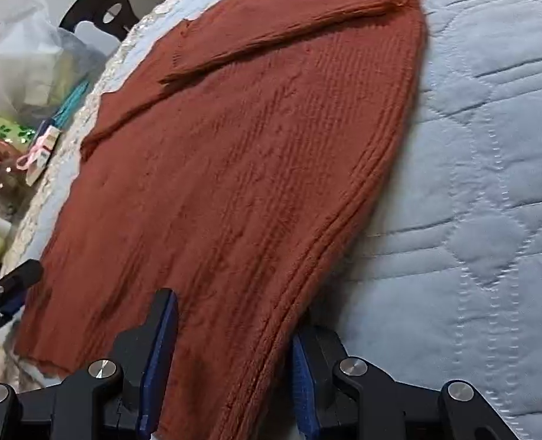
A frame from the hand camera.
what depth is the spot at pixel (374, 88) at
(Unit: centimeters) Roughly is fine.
Approx. 15 centimeters.

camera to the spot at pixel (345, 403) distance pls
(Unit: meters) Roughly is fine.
Approx. 0.08 meters.

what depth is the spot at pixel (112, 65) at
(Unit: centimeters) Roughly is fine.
Approx. 60 centimeters.

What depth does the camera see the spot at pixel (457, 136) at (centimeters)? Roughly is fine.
Approx. 12 centimeters.

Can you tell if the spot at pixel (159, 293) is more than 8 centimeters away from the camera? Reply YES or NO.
YES.

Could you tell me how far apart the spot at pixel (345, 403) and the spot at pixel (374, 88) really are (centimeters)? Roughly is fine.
Approx. 12 centimeters.

